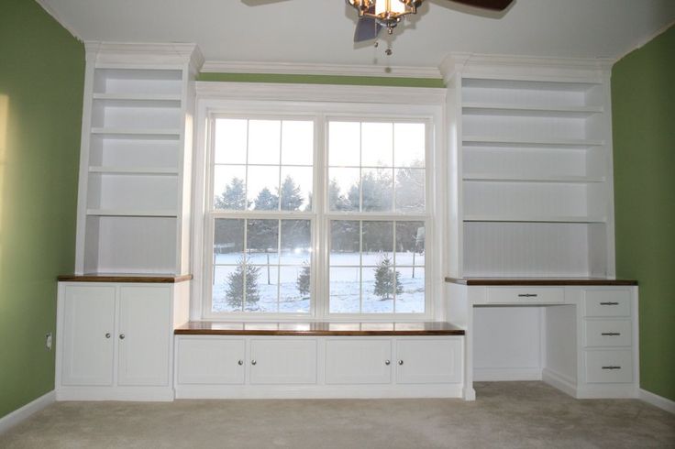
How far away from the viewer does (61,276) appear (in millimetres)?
3426

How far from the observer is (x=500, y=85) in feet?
13.3

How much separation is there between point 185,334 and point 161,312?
0.23 m

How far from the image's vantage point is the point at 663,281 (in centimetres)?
336

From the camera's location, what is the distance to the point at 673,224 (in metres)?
3.25

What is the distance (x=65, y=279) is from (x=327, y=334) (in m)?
1.89

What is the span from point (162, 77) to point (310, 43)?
1.27 meters

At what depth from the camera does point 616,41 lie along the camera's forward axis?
3582 mm

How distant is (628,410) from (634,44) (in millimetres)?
2656

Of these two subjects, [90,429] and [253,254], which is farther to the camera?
[253,254]

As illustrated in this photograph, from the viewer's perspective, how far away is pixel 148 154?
13.0 ft

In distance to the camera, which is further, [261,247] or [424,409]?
[261,247]

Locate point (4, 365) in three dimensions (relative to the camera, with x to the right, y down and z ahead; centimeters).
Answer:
(-193, 82, 280)

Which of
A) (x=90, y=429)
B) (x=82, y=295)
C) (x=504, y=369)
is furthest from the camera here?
(x=504, y=369)

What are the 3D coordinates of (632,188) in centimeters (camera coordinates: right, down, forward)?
(225, -28, 369)

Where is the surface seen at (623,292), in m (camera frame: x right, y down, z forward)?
(2.14, 0.51, 3.61)

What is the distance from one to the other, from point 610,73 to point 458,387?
2.81m

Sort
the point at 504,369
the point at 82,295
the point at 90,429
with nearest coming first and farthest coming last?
the point at 90,429
the point at 82,295
the point at 504,369

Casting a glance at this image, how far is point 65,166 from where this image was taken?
3.47m

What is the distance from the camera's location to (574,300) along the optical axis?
141 inches

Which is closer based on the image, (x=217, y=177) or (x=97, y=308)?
(x=97, y=308)

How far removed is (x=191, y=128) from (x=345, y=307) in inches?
76.0

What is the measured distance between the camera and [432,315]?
4.06 meters
